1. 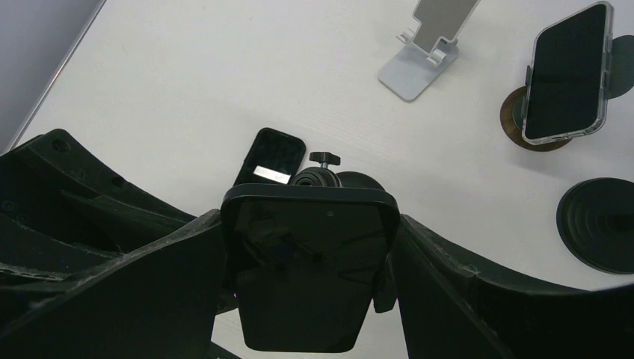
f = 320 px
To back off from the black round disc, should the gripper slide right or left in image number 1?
left
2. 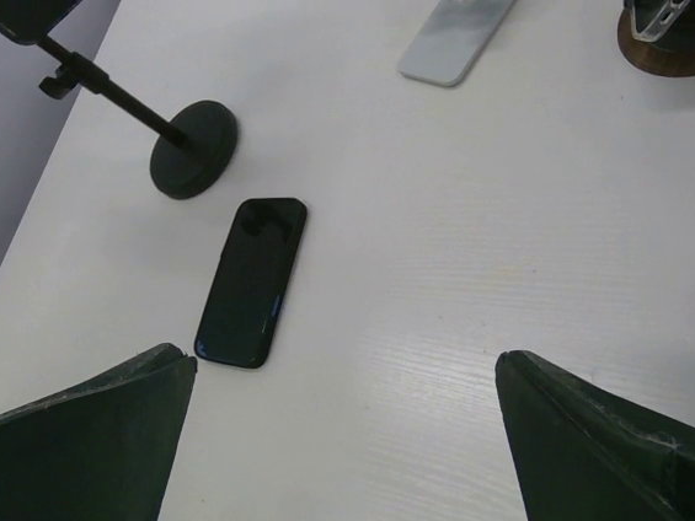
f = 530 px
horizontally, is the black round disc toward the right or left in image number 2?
left
